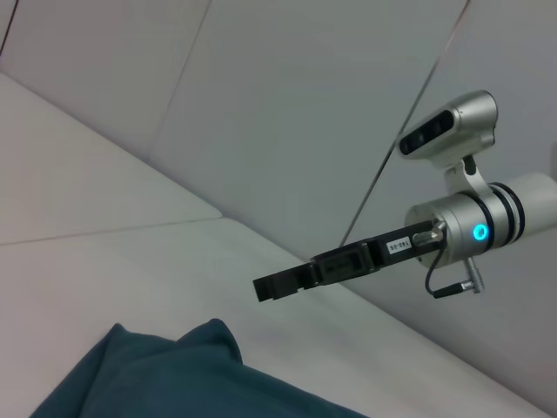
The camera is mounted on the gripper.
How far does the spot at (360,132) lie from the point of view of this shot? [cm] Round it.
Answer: Around 80 cm
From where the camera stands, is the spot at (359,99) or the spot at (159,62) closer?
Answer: The spot at (359,99)
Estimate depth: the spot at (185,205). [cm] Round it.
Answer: Around 83 cm
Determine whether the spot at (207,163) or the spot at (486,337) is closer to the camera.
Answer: The spot at (486,337)
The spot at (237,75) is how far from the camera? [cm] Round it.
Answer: Around 88 cm
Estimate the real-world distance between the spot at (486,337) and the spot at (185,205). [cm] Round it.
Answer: Around 48 cm
